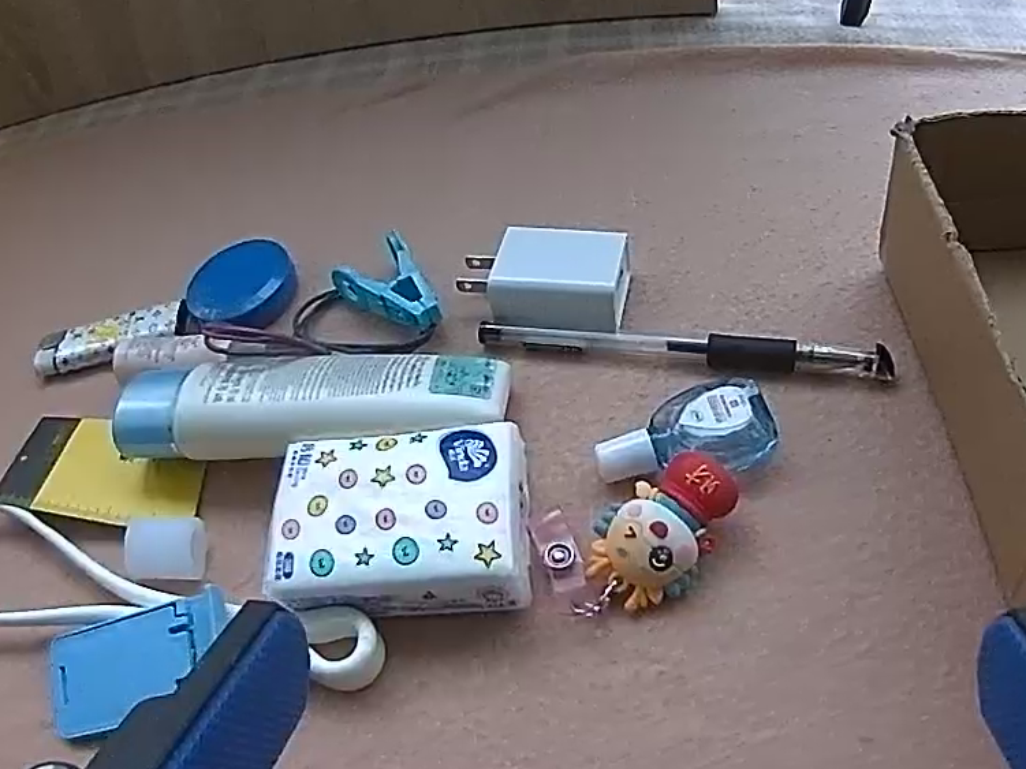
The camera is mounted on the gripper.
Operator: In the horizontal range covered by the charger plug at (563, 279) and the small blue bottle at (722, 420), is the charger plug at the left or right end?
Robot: left
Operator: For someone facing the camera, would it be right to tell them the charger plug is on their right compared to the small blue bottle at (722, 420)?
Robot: yes
